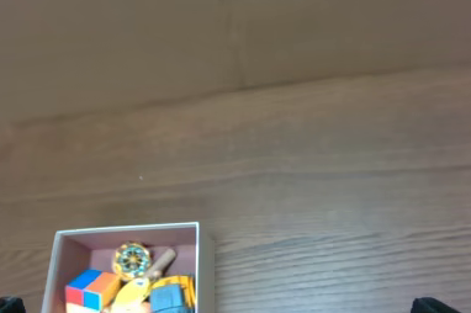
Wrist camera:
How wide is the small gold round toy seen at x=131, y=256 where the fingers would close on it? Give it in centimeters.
5.0
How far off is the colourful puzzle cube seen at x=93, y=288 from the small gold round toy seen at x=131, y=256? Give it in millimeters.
66
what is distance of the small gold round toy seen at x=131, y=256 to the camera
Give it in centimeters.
54.3
